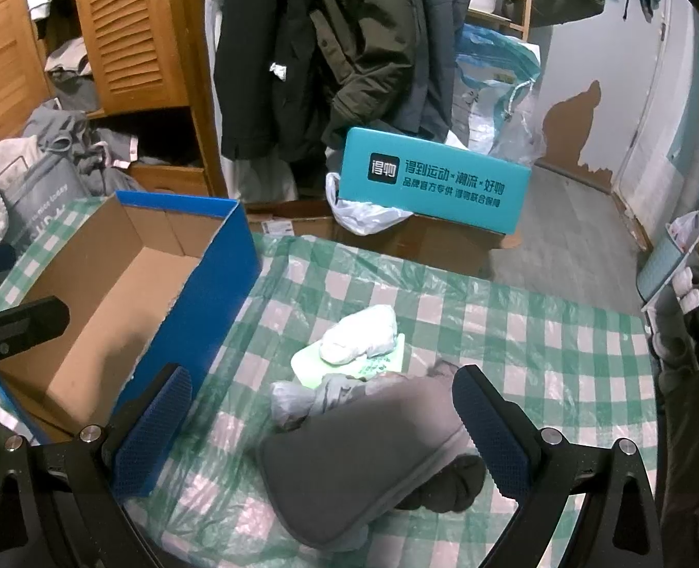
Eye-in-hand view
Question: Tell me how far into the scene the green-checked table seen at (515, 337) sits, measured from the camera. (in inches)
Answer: 14in.

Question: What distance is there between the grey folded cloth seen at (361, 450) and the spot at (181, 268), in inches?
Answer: 13in.

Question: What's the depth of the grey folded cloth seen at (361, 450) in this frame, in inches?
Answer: 9in.

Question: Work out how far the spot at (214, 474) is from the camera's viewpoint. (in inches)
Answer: 9in.

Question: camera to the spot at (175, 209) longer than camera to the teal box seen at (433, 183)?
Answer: No.

